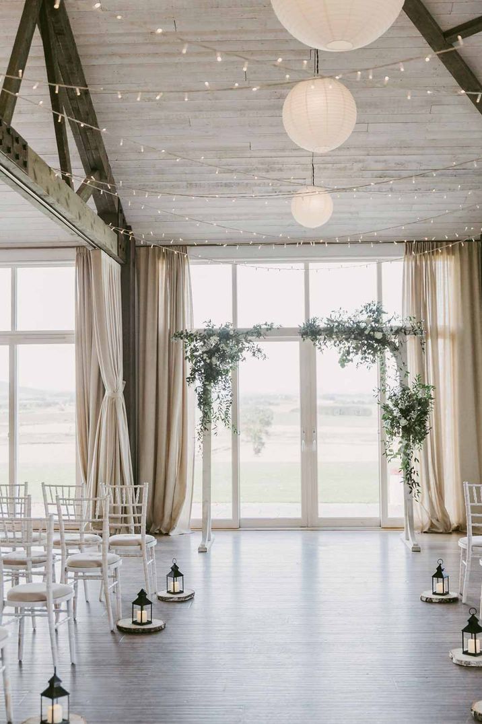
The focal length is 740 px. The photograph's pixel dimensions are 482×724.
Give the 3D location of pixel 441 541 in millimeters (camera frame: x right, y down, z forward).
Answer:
(2249, 2007, 8234)

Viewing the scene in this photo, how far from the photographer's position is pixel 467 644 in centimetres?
469

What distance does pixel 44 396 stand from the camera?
9.37 metres

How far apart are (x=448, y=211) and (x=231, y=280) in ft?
9.00

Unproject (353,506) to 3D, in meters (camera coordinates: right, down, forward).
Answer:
(1.41, 1.80, 9.17)

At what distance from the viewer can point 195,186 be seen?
816cm

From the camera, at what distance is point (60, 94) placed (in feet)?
22.1

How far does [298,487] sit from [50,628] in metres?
5.26

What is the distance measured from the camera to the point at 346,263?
934 centimetres

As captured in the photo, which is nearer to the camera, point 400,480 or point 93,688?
point 93,688

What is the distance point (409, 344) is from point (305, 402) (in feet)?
4.79

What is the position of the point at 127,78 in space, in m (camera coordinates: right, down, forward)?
(-1.05, -2.64, 6.84)

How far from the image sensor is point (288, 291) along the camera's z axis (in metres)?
9.32

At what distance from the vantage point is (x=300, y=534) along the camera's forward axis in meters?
8.74

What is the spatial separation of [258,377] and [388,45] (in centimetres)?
427

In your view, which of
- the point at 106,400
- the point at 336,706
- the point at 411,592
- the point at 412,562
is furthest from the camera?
the point at 106,400

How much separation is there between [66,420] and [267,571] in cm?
371

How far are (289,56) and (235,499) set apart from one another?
5.20 m

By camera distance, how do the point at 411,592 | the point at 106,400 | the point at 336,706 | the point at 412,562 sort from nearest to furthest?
the point at 336,706
the point at 411,592
the point at 412,562
the point at 106,400

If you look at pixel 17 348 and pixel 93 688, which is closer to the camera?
pixel 93 688

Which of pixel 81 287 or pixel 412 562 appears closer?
pixel 412 562

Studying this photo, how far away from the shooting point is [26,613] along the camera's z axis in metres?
4.59

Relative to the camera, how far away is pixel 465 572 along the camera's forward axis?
228 inches
